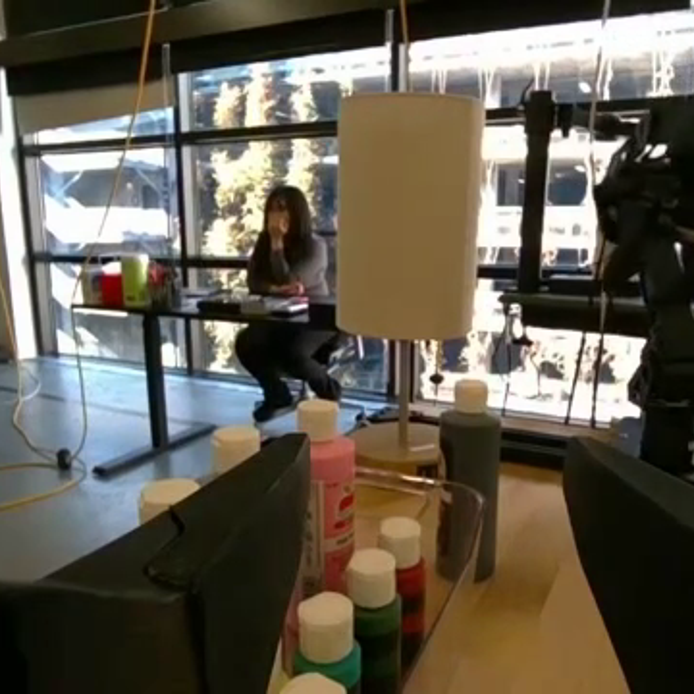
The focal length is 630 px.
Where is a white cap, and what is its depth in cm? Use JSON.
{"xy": [326, 610], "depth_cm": 30.3}
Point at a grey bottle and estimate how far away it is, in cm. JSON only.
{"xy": [469, 425], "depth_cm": 48.5}
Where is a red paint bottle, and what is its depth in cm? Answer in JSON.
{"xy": [400, 529], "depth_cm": 38.3}
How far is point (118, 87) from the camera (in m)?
4.042
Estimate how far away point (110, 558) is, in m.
0.063
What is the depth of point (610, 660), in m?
0.418
